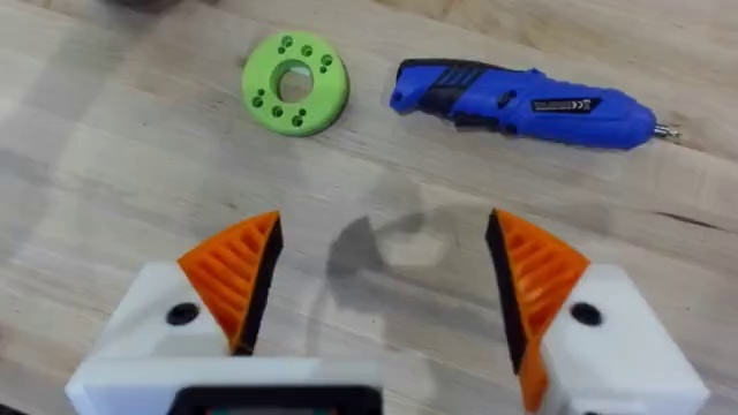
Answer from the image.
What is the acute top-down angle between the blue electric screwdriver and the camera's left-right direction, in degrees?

12 deg

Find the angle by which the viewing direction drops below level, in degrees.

85 deg

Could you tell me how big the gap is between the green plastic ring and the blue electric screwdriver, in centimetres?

3.8 cm

